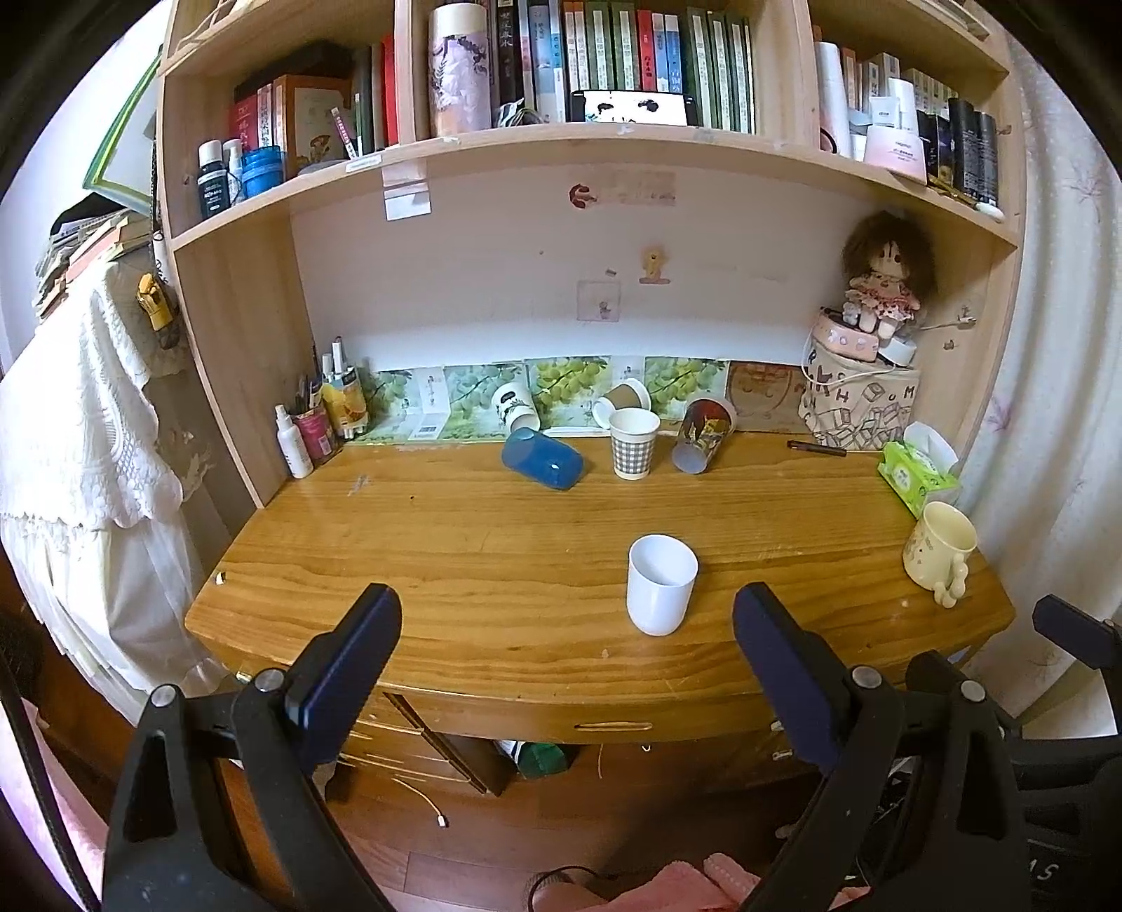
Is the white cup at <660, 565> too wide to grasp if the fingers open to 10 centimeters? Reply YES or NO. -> NO
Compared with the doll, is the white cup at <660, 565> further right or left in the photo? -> left
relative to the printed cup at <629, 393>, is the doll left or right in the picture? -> right
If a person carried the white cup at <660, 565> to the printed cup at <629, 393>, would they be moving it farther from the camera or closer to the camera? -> farther
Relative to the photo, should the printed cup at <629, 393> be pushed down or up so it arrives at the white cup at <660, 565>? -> down
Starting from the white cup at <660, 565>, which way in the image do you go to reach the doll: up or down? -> up
